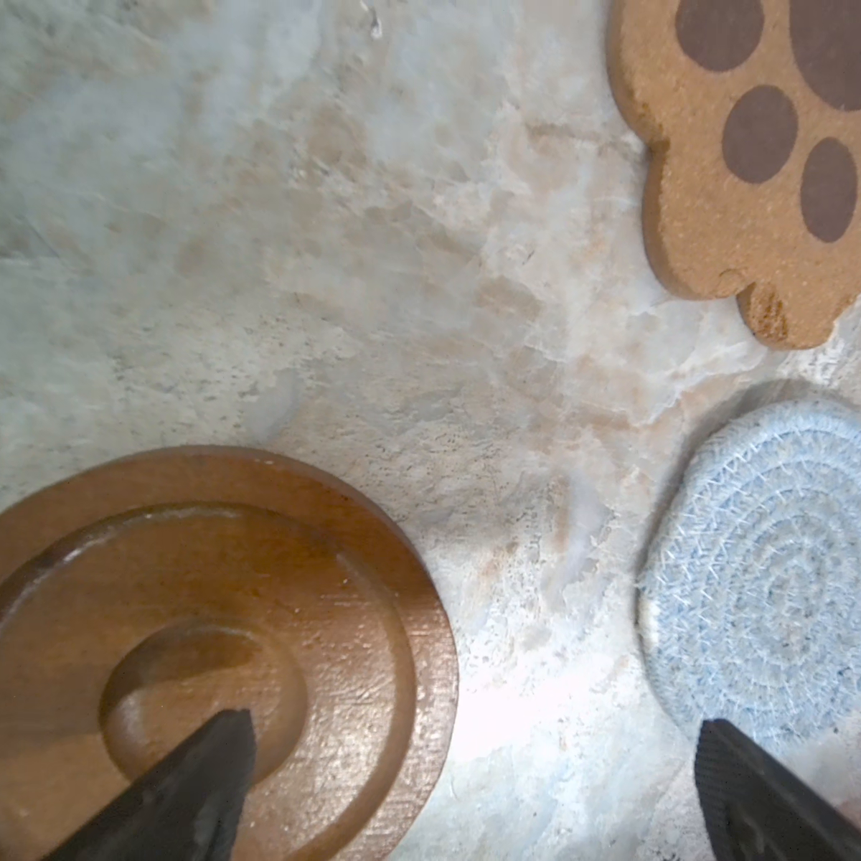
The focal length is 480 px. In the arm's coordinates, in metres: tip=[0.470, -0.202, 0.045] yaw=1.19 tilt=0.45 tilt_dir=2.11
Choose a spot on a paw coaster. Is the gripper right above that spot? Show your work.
Paw coaster: at (784, 102)
Going straight down, the gripper lands at: (445, 667)
Gap right in the picture: about 0.094 m
Gap up in the picture: about 0.134 m
Picture right, in the arm's axes = (cos(yaw), sin(yaw)) = (cos(1.19), sin(1.19)) = (0.372, 0.928)
Picture up, in the arm's axes = (-sin(yaw), cos(yaw)) = (-0.928, 0.372)
Move = gap right * picture right + gap up * picture up = 0.094 * (0.372, 0.928) + 0.134 * (-0.928, 0.372) = (-0.089, 0.137) m
New position = tip + move = (0.470, -0.202) + (-0.089, 0.137) = (0.381, -0.065) m
Distance to move = sqrt((-0.089)^2 + 0.137^2) = 0.163 m
Lined up (within 0.02 m)? 0.163 >= 0.02, so no
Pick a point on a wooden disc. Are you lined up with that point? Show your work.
Wooden disc: at (196, 581)
Going straight down, the gripper lands at: (445, 667)
Gap right in the picture: about -0.053 m
Gap up in the picture: about 0.026 m
Picture right, in the arm's axes = (cos(yaw), sin(yaw)) = (cos(1.19), sin(1.19)) = (0.372, 0.928)
Picture up, in the arm's axes = (-sin(yaw), cos(yaw)) = (-0.928, 0.372)
Move = gap right * picture right + gap up * picture up = -0.053 * (0.372, 0.928) + 0.026 * (-0.928, 0.372) = (-0.044, -0.040) m
New position = tip + move = (0.470, -0.202) + (-0.044, -0.040) = (0.426, -0.242) m
Distance to move = sqrt((-0.044)^2 + (-0.040)^2) = 0.059 m
Lined up (within 0.02 m)? 0.059 >= 0.02, so no
